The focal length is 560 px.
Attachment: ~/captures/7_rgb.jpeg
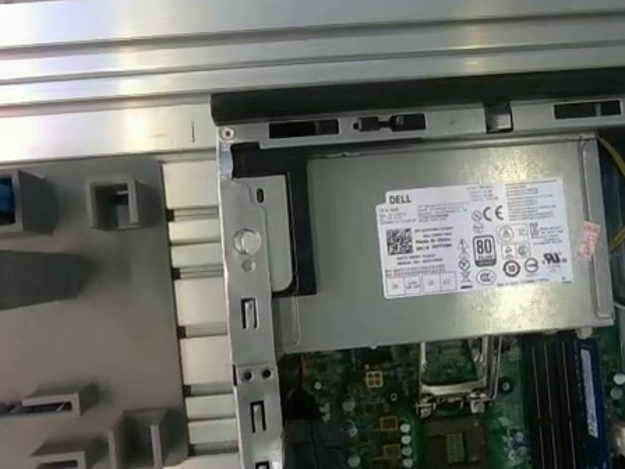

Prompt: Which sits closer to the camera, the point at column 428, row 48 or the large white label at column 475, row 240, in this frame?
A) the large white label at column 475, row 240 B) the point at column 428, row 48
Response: A)

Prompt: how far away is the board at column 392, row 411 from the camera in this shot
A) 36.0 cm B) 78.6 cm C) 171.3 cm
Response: A)

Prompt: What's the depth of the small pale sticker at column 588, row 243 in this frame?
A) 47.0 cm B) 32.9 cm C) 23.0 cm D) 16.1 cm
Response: C)

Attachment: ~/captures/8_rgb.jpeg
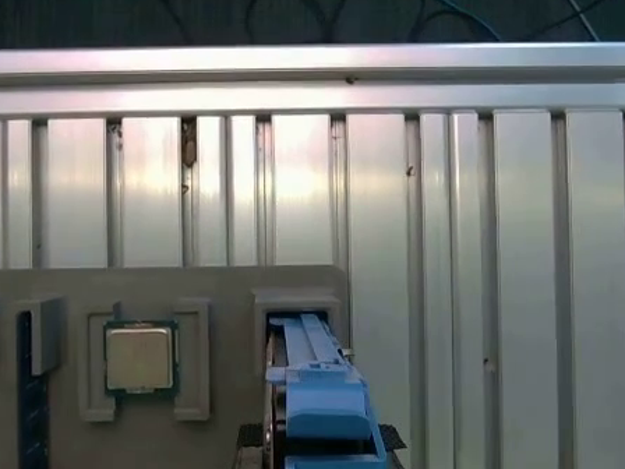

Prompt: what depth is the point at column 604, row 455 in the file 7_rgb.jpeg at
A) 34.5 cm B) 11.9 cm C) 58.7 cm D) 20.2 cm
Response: A)

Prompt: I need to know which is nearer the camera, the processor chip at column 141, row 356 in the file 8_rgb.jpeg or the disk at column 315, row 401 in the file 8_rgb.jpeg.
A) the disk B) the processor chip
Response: A)

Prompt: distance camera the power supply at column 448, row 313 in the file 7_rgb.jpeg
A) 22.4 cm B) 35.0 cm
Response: A)

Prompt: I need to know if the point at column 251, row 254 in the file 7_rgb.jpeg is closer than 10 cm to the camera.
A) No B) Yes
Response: A)

